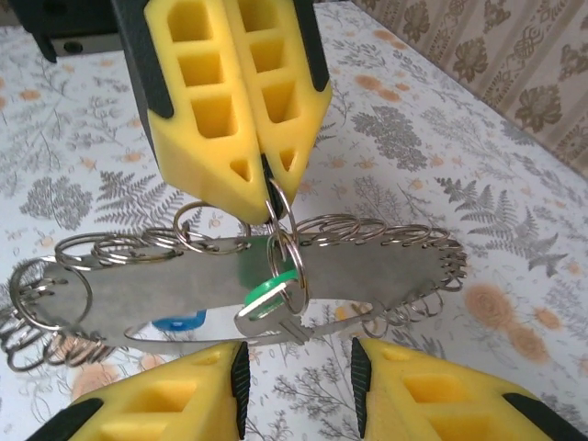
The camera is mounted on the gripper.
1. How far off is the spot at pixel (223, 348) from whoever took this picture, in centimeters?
Estimated at 8.3 cm.
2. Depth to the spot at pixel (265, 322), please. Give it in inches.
It's roughly 4.3 in from the lens.
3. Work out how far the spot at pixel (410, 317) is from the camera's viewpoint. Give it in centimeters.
The camera is 30.8 cm from the spot at pixel (410, 317).
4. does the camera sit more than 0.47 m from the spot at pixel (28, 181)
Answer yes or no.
No
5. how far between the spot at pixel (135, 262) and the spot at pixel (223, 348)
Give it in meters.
Approximately 0.048 m.
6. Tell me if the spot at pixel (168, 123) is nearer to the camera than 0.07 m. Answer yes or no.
No
